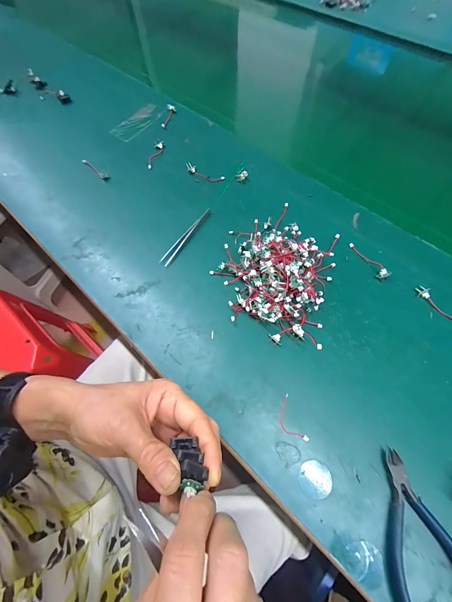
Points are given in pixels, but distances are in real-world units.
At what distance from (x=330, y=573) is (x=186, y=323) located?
1.956 ft

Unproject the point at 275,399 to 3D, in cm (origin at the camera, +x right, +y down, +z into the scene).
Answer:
(4.9, 9.9, 26.1)

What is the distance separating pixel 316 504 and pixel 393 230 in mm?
337

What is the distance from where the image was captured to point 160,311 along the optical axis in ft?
1.011

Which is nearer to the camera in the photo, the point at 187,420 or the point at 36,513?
the point at 187,420

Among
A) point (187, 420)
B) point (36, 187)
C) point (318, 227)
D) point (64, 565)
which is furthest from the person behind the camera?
point (36, 187)

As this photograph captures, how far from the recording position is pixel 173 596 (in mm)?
115

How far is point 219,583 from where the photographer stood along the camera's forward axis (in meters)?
0.122

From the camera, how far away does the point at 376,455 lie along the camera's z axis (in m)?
0.237

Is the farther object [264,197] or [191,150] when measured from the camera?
[191,150]

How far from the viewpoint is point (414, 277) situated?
32.3 centimetres

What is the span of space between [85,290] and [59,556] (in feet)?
0.860

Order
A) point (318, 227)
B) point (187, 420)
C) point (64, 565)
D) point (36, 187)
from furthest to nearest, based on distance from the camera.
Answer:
point (36, 187) → point (318, 227) → point (64, 565) → point (187, 420)

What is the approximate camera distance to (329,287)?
0.315m

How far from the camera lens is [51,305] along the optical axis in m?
1.144

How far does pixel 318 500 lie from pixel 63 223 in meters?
0.456

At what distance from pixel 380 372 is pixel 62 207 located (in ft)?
1.589

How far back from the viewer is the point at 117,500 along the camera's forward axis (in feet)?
1.005

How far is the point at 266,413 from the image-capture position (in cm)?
25.6

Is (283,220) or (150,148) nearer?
(283,220)

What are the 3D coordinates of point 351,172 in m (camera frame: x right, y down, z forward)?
(0.193, -0.197, 0.399)

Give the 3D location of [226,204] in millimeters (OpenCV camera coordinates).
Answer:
(0, -143, 384)

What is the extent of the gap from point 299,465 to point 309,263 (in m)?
0.206
